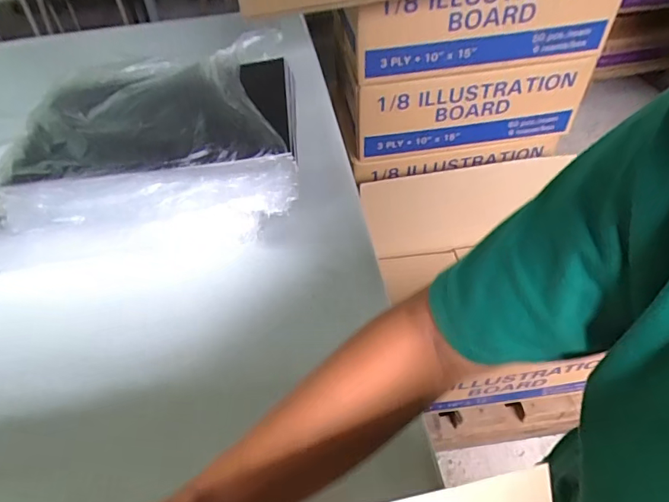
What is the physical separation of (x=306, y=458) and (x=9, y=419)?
1.269 ft

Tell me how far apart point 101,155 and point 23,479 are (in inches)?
14.87

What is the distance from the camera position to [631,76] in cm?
210.9

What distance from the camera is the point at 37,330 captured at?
0.558 m

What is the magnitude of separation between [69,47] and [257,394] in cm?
101.4

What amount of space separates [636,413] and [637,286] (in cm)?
6.2

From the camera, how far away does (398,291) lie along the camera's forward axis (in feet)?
4.349

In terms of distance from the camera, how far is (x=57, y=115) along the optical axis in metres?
0.629

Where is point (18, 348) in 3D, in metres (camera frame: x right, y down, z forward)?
(-0.387, 0.119, 0.544)

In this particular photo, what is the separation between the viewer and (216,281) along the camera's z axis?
587 mm

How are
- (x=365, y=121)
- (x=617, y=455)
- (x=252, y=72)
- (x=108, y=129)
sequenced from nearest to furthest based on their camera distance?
1. (x=617, y=455)
2. (x=108, y=129)
3. (x=252, y=72)
4. (x=365, y=121)

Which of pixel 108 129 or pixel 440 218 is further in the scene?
pixel 440 218

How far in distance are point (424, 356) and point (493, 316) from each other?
0.209 ft

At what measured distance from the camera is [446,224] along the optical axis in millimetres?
1215

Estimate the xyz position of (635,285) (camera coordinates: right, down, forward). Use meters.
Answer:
(0.140, 0.016, 0.221)

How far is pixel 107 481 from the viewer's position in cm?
43.9

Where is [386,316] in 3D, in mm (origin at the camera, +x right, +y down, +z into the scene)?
(37, 48, 336)

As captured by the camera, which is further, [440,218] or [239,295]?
[440,218]

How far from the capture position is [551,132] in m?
1.132

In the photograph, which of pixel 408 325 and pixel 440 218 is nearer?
pixel 408 325

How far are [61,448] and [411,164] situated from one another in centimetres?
92.7

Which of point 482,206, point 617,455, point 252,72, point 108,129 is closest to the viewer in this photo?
point 617,455

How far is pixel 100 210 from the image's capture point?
58.1 centimetres
